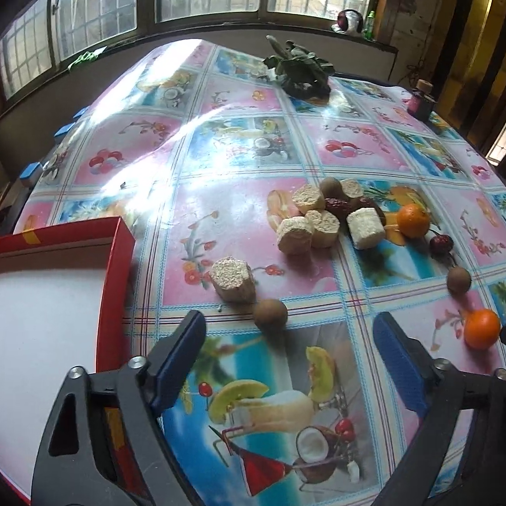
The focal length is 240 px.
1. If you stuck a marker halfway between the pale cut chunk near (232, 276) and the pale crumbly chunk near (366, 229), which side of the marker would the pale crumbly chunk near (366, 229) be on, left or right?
right
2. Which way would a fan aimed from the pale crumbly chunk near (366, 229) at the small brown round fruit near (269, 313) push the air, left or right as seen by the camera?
left
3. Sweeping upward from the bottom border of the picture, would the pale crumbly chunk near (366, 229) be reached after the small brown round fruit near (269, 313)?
yes
